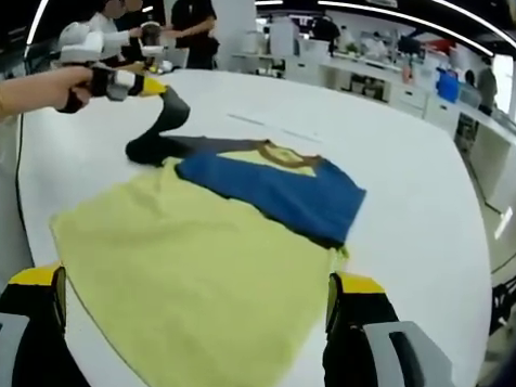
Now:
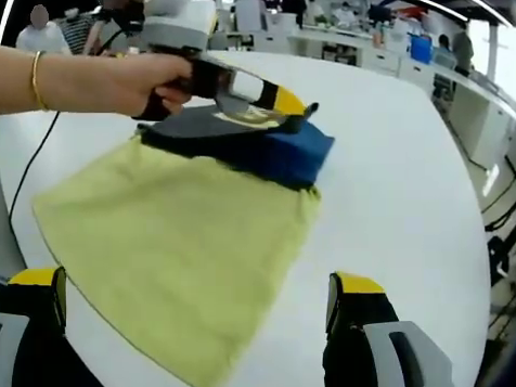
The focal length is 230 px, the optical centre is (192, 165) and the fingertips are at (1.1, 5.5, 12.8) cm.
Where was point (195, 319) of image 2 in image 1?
[214, 369]
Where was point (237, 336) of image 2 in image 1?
out of view
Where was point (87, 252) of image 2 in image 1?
[105, 285]
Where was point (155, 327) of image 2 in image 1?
[173, 373]
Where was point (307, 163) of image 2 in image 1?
[336, 216]
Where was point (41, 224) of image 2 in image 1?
[60, 249]
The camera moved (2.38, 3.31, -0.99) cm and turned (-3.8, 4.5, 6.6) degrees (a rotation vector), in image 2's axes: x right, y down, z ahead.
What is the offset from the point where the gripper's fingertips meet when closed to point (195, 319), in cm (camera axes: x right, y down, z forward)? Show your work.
In image 1: (214, 369)
Lens distortion: too large to triangulate
Estimated depth ≈ 15.8 cm
Right of the camera ≈ 0.2 cm
Down from the camera ≈ 12.6 cm
Offset = (right, down, depth) - fingertips = (0.2, 12.6, 15.8) - (1.1, 5.5, 12.8) = (-0.9, 7.1, 3.0) cm
Between the fingers? no
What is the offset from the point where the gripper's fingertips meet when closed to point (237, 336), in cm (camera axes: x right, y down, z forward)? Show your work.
In image 1: out of view, so can't triangulate
Estimated depth ≈ 14.0 cm
Right of the camera ≈ 3.5 cm
Down from the camera ≈ 13.2 cm
Offset = (right, down, depth) - fingertips = (3.5, 13.2, 14.0) - (1.1, 5.5, 12.8) = (2.4, 7.7, 1.2) cm
Between the fingers? no
